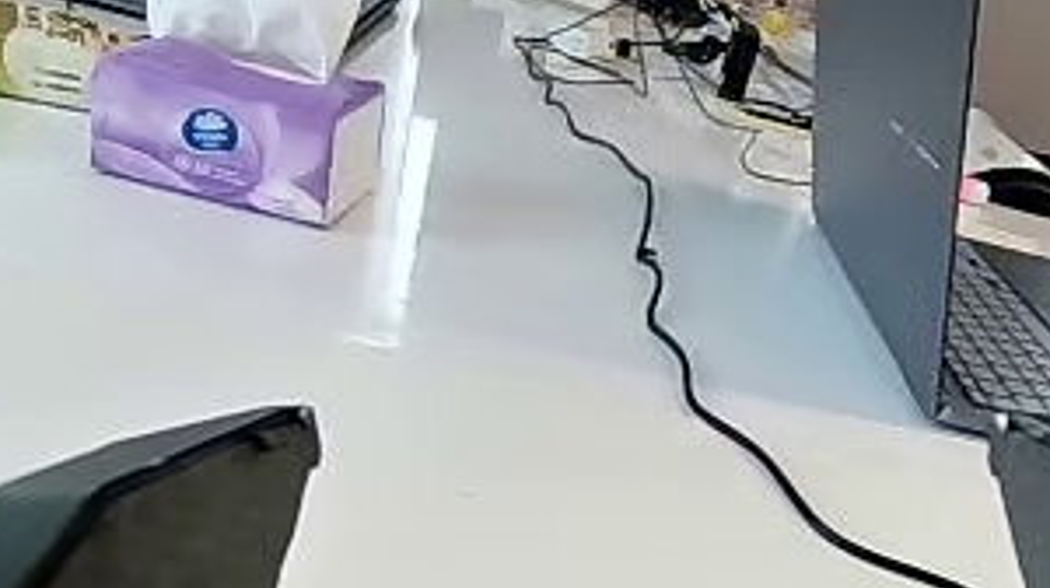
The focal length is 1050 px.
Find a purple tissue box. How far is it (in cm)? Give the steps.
Position in the image: (201, 124)
Opposite edges: (217, 200), (246, 63)
Apparent size = √((246 - 217)² + (200 - 63)²) = 140 px
Actual size ≈ 6.9 cm
Depth = focal length × actual size / apparent size = 1050 × 6.9 / 140 = 51.8 cm
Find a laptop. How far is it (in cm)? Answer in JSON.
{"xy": [995, 334], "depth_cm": 65.0}
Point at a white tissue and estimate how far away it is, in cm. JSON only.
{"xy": [253, 1], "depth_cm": 53.9}
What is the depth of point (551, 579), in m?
0.35
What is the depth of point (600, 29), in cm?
122.8
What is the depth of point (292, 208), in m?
0.54
